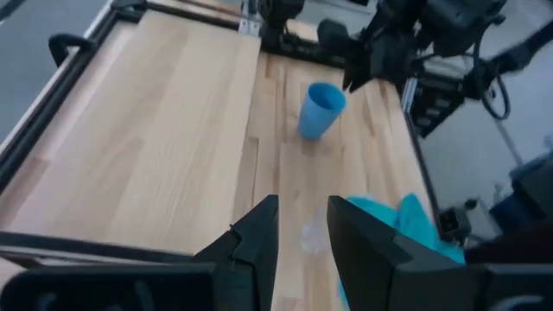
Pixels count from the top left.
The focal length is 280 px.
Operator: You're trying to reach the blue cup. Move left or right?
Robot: Right, that's it.
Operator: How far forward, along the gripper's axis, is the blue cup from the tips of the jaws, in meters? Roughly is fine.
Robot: About 0.41 metres.
